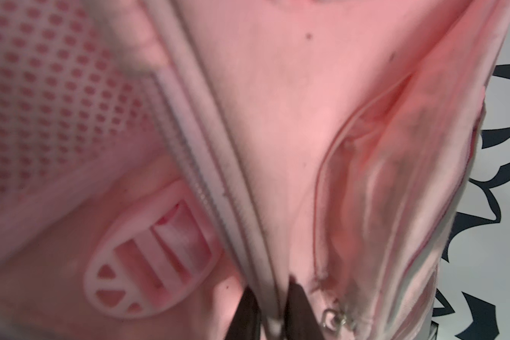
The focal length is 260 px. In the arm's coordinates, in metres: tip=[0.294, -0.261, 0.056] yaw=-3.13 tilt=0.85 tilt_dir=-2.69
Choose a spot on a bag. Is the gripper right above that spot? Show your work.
Bag: at (303, 56)
Where the gripper would land: (267, 304)
Offset right in the picture ≈ -0.012 m (as if seen from straight overhead; perspective puts the point's pixel right of the landing spot)
Offset up in the picture ≈ 0.077 m
Picture right, in the arm's axes = (cos(yaw), sin(yaw)) = (cos(-3.13), sin(-3.13)) = (-1.000, -0.012)
Picture up, in the arm's axes = (-sin(yaw), cos(yaw)) = (0.012, -1.000)
Move = offset right * picture right + offset up * picture up = -0.012 * (-1.000, -0.012) + 0.077 * (0.012, -1.000) = (0.013, -0.077) m
Goal = tip + move = (0.294, -0.261) + (0.013, -0.077) = (0.307, -0.338) m
Length of the move = sqrt(0.013^2 + (-0.077)^2) = 0.078 m
Lined up (within 0.02 m)? 0.078 >= 0.02, so no
